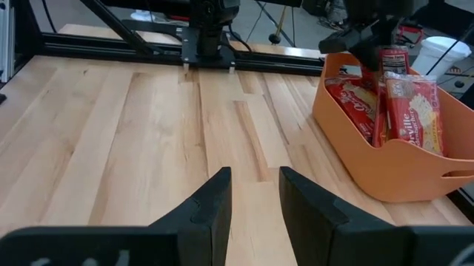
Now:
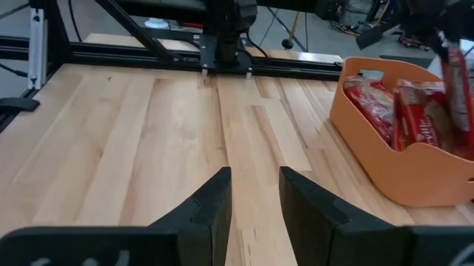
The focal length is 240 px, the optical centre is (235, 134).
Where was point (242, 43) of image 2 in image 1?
[226, 36]
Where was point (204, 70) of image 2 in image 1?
[186, 64]
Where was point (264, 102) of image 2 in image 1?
[247, 97]
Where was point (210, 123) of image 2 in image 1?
[190, 118]
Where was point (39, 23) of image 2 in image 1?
[5, 10]
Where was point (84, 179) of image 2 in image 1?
[52, 178]
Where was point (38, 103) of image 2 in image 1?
[4, 97]
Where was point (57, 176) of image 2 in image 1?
[22, 175]
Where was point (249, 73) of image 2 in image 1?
[232, 68]
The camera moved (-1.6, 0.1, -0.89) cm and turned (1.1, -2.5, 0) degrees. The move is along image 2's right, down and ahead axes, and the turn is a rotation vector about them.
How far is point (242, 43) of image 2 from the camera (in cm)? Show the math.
Same point in image 1: (226, 36)
Lens distortion: small
Without the rotation = (226, 36) rotated by (-1.1, 2.5, 0) degrees = (237, 41)
Parallax in x = 237 - 242 = -5 px, too small to triangulate
Estimated depth: about 67.8 cm
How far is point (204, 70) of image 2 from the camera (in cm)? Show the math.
Same point in image 1: (186, 64)
Lens distortion: small
Without the rotation = (186, 64) rotated by (-1.1, 2.5, 0) degrees = (197, 70)
Parallax in x = 197 - 204 = -7 px, too small to triangulate
Estimated depth: about 55.2 cm
